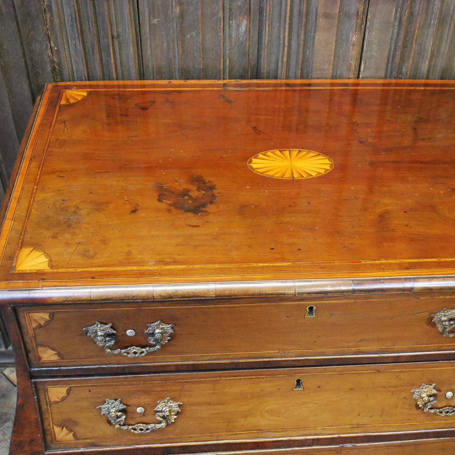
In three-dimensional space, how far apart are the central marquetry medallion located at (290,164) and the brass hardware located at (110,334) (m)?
Roughly 0.42 m.
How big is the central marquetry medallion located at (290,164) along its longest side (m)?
About 0.15 m.
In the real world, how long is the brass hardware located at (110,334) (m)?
Approximately 0.13 m.
